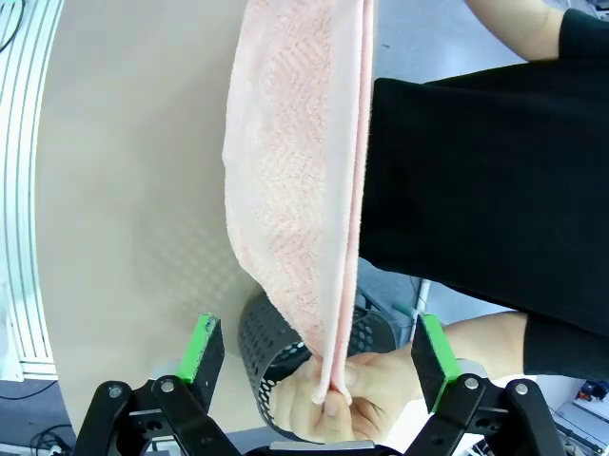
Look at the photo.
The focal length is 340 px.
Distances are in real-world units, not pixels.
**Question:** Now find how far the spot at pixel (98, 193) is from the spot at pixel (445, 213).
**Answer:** Approximately 54.8 cm.

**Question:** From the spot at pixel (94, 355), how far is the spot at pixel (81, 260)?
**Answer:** Approximately 17.6 cm.

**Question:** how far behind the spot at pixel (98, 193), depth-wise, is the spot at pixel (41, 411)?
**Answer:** Approximately 75.2 cm.

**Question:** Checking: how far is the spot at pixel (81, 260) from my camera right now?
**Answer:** Approximately 47.1 cm.

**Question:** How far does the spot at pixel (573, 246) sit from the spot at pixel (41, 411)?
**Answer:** Approximately 211.4 cm.

